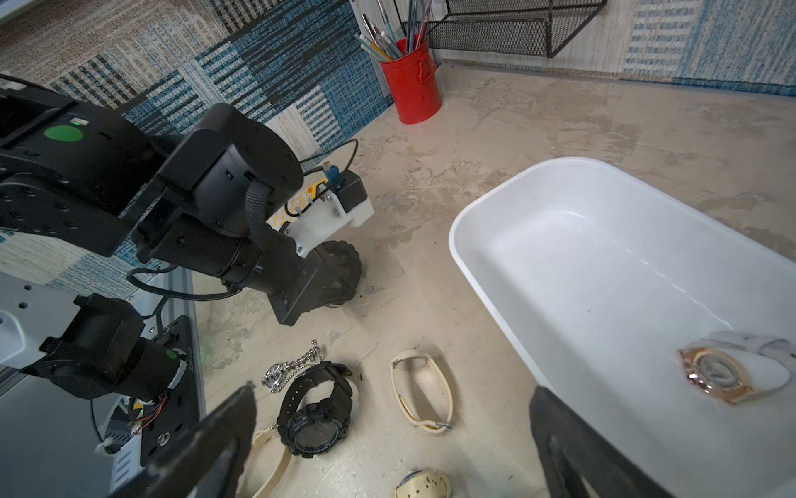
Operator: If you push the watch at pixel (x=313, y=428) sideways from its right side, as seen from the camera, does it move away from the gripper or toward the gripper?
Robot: Away from the gripper.
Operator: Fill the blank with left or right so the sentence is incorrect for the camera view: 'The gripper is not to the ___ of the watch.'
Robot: Right.
